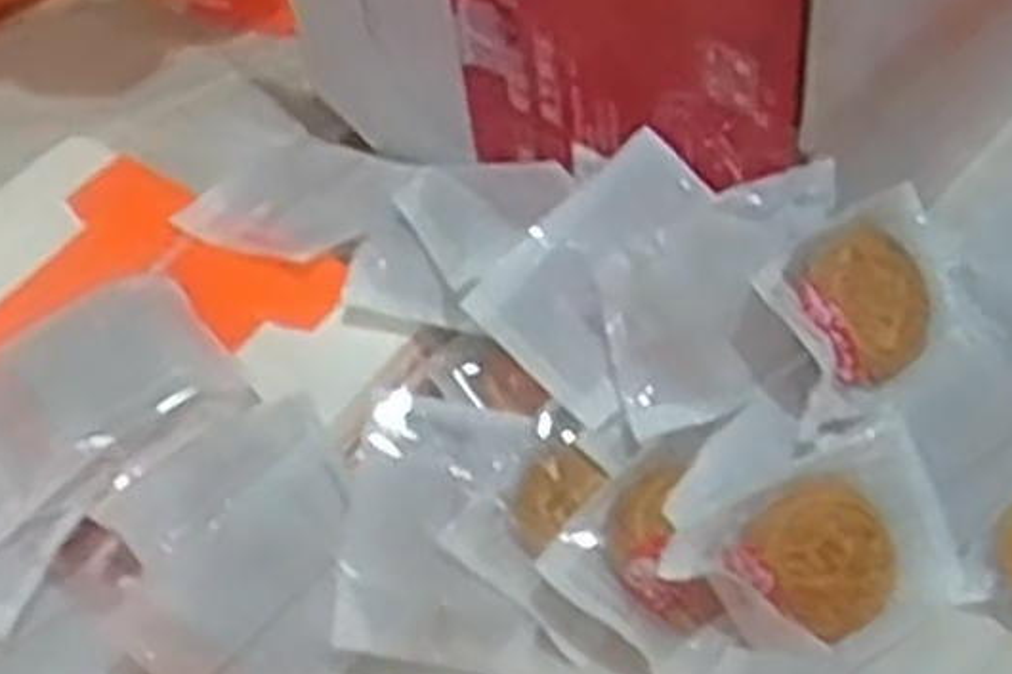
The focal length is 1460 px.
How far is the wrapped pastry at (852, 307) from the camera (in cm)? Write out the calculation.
Edge pixels: (772, 310), (919, 200)
Actual span ≈ 8.4 cm
Apparent span = sqrt((919 - 772)^2 + (310 - 200)^2) = 184 px
Distance from the camera = focal length * actual span / apparent span = 1460 * 8.4 / 184 = 66.7 cm
